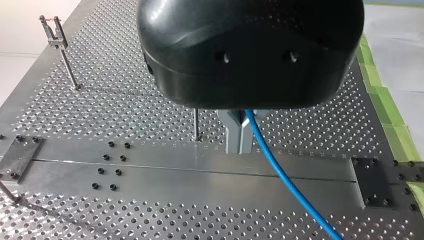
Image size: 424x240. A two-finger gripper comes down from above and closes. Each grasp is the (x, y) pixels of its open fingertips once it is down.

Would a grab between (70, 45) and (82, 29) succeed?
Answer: No

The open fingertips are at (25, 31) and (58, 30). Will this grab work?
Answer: No

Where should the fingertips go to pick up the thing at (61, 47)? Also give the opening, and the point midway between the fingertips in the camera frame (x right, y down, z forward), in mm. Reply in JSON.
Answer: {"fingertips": [[37, 31], [70, 30]], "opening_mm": 60, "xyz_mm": [-304, -186, 575]}

